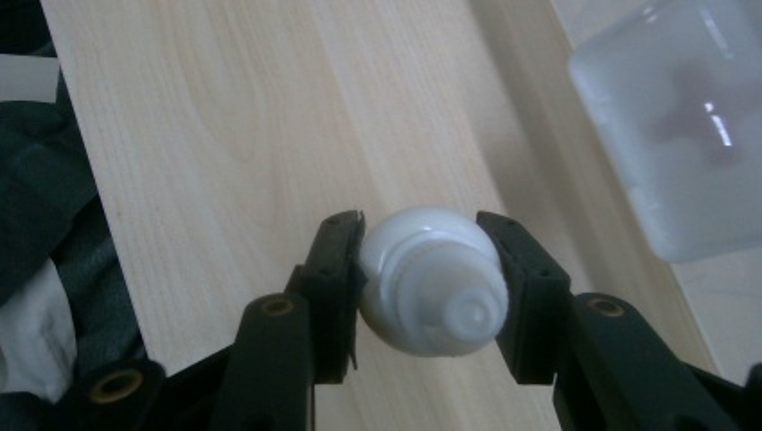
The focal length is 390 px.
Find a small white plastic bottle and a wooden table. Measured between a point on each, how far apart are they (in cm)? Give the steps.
Small white plastic bottle: pixel (428, 270), depth ≈ 7.5 cm
Wooden table: pixel (270, 135), depth ≈ 16.4 cm
Gap in the image plane ≈ 7.1 cm
Depth gap = 16.4 − 7.5 = 8.9 cm
Straight-line distance = √(gap in the image plane² + depth gap²) = √(7.1² + 8.9²) = 11.4 cm
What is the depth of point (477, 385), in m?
0.157
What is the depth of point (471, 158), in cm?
16.5
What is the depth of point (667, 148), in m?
0.108
